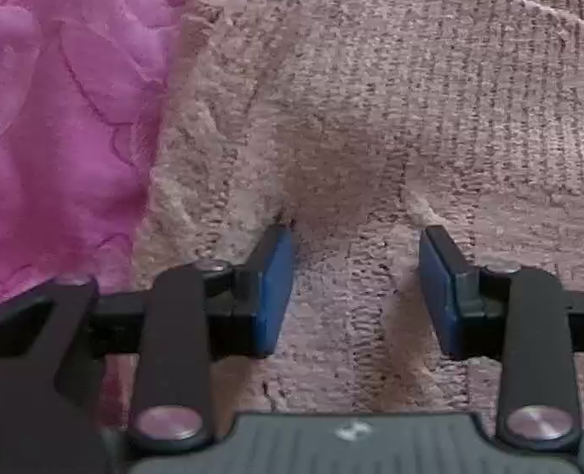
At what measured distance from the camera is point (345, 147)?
0.180 m

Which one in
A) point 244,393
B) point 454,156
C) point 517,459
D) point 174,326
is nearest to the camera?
point 517,459

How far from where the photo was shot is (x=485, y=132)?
0.187 meters

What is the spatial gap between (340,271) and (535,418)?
0.110 m

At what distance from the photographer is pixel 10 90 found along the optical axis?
18.9 centimetres

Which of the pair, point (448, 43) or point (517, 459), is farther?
point (448, 43)

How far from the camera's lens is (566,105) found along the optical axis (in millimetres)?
194

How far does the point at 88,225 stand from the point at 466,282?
11.2 centimetres

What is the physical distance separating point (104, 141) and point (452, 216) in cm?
10.6

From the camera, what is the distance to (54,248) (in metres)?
0.178

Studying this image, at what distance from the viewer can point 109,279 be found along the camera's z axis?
0.570 feet

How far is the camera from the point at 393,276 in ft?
0.573

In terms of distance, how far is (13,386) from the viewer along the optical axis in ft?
0.232

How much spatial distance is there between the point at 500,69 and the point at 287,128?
75 millimetres

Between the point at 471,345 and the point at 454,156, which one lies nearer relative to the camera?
the point at 471,345

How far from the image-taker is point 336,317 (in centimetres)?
17.1

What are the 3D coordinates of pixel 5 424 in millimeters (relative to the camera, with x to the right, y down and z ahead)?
(-32, 23, 65)

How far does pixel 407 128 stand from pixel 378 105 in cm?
1.1

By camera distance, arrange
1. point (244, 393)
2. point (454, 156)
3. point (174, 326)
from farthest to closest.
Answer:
1. point (454, 156)
2. point (244, 393)
3. point (174, 326)

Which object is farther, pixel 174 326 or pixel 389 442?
pixel 174 326

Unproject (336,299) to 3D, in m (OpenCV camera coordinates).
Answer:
(0.012, 0.017, 0.173)

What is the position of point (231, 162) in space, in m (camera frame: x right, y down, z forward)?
(-0.016, -0.019, 0.165)

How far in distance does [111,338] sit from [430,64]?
0.135 metres
